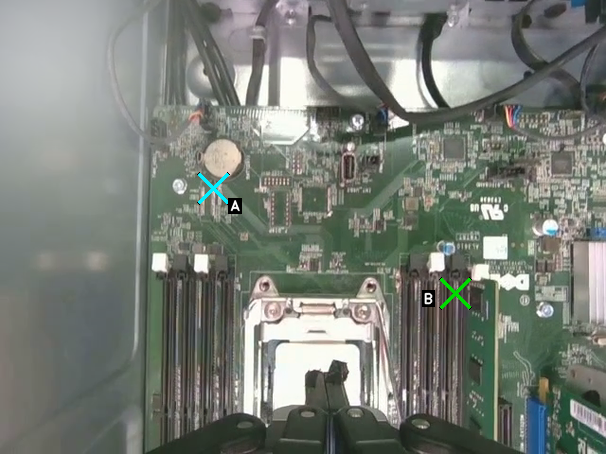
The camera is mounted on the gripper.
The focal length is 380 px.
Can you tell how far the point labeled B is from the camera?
Around 19.4 centimeters
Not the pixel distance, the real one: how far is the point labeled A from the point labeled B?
Around 13.9 centimeters
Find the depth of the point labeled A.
Around 20.3 centimeters
